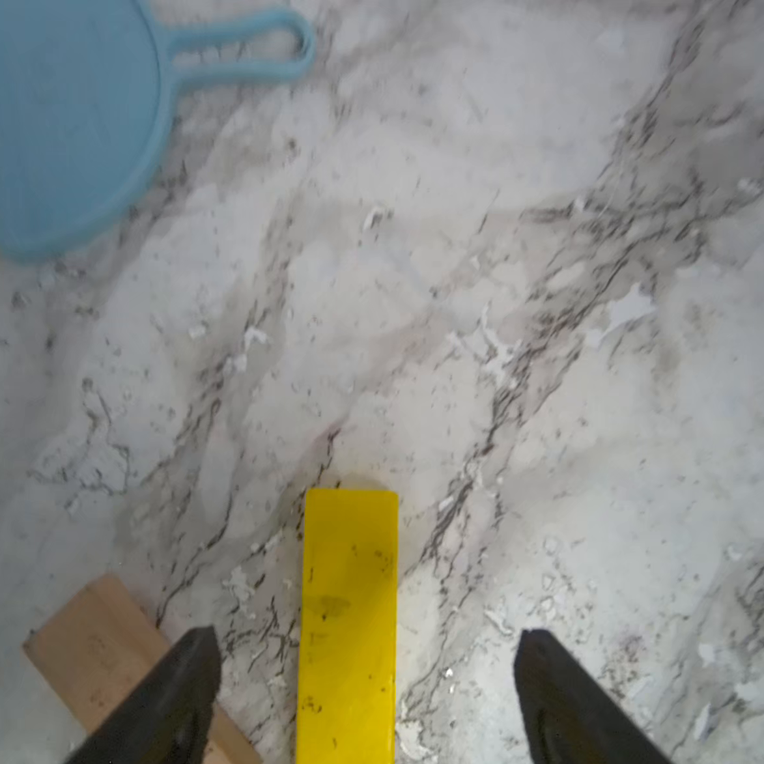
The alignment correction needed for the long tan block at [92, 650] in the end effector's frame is 81 millimeters to the left and 32 millimeters down.
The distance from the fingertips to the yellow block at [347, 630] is 45 millimeters.
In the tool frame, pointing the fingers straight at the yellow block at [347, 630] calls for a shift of 5 millimeters to the left and 34 millimeters down.
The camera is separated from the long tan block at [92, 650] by 129 millimeters.
